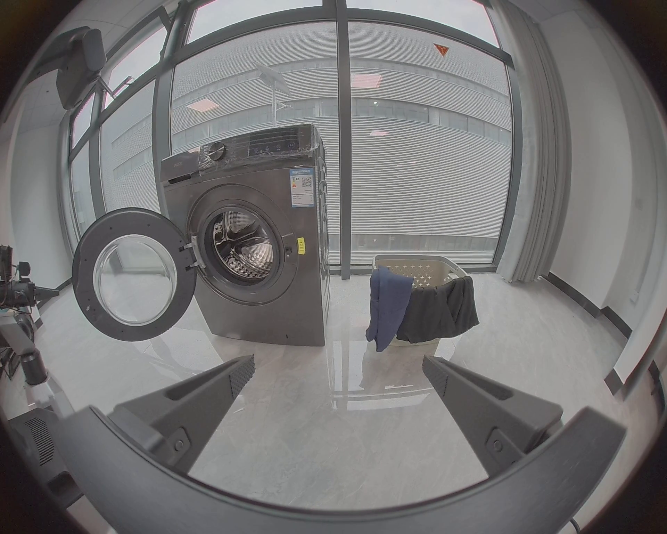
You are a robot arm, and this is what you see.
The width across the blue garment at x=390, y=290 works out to five inches.
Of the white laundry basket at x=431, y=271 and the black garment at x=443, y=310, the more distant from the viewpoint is the white laundry basket.
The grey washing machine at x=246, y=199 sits twenty inches from the camera.
